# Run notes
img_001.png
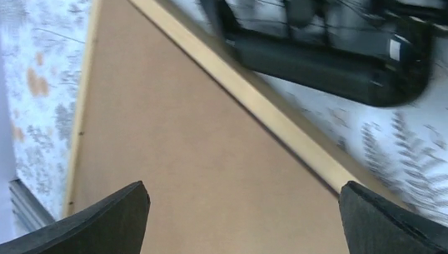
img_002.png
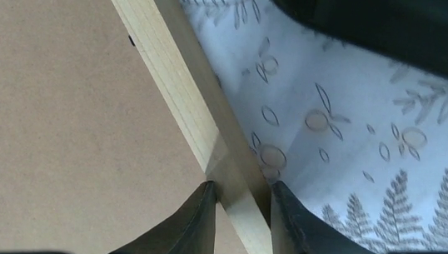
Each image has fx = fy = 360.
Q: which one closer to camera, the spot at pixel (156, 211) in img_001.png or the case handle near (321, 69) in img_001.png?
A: the case handle near (321, 69) in img_001.png
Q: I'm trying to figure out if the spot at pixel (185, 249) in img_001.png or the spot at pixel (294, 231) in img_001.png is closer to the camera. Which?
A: the spot at pixel (294, 231) in img_001.png
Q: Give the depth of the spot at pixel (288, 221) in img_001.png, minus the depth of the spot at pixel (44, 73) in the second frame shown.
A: 77 mm
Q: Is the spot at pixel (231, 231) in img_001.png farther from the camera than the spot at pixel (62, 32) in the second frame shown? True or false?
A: true
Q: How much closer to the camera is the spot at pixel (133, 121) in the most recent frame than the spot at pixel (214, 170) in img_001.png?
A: 127 mm
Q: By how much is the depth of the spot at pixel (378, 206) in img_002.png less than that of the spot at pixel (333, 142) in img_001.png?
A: 81 mm
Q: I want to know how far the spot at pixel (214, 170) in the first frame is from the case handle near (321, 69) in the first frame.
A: 125 mm
